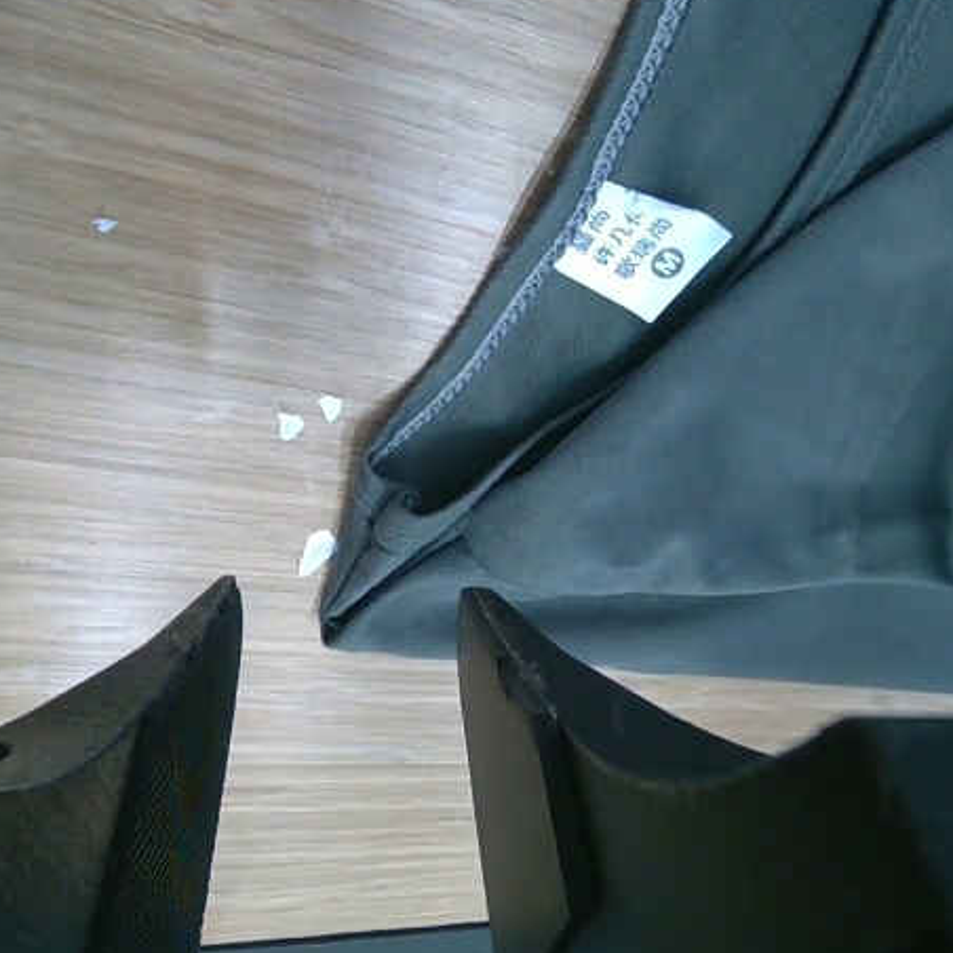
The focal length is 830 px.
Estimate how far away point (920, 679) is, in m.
0.332
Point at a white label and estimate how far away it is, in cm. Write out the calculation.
Pixel: (639, 247)
Endpoints: (614, 301), (669, 203)
Span in pixels = sqrt((669 - 614)^2 + (301 - 203)^2) = 112 px
Actual span ≈ 2.3 cm
Depth = focal length * actual span / span in pixels = 830 * 2.3 / 112 = 17.0 cm
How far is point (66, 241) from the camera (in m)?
0.156
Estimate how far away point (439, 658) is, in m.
0.244
